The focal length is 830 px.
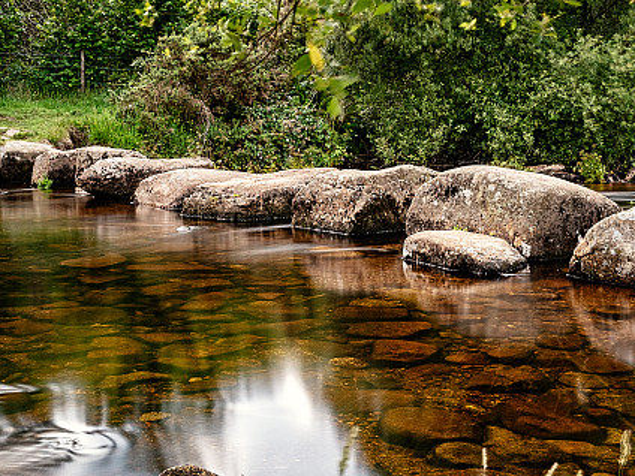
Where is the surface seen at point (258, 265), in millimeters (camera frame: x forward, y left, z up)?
(9597, 663, -317)

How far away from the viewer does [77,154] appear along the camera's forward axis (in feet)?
65.8

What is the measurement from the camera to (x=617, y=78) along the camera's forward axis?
19371 mm

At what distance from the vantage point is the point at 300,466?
4143mm

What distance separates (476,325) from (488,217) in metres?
3.68

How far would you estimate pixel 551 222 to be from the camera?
9.58m

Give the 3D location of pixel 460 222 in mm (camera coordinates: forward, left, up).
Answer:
(10396, -1821, 200)

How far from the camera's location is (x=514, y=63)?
20365mm

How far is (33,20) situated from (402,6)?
16.8 m

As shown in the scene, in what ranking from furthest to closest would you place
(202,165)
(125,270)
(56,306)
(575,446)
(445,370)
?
(202,165) → (125,270) → (56,306) → (445,370) → (575,446)

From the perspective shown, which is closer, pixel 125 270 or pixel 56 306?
pixel 56 306

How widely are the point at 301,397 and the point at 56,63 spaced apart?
26497 millimetres

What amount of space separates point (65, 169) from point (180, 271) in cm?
1195

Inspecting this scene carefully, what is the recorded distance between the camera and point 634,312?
6.97 m

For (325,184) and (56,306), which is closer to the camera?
(56,306)

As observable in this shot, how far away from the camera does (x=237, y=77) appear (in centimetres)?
1947

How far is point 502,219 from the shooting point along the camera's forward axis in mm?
9908

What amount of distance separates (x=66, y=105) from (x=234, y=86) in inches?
357

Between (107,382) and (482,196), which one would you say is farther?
(482,196)

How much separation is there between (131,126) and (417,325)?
1674cm

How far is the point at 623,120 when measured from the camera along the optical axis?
63.6ft

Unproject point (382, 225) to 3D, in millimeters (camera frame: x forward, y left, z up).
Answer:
(12171, -968, 188)

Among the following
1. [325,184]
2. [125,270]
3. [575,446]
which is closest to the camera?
[575,446]
